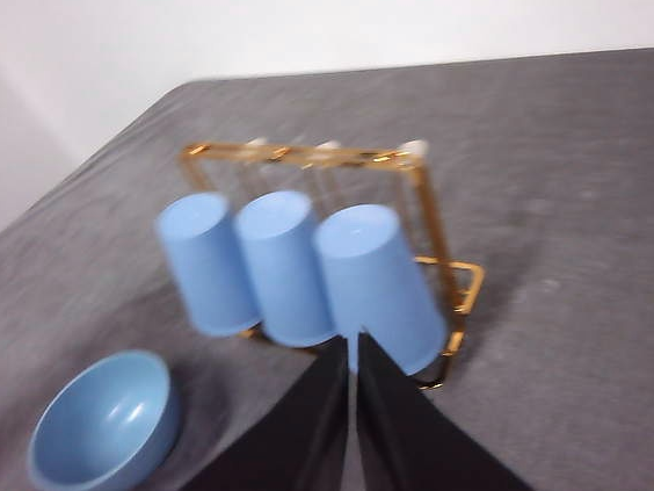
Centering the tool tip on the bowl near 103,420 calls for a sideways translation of 22 centimetres to the left.
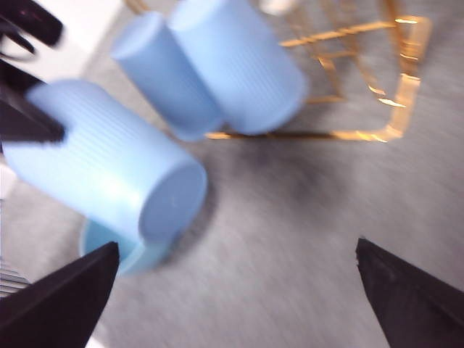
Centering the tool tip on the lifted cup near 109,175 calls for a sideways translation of 8 centimetres to the left.
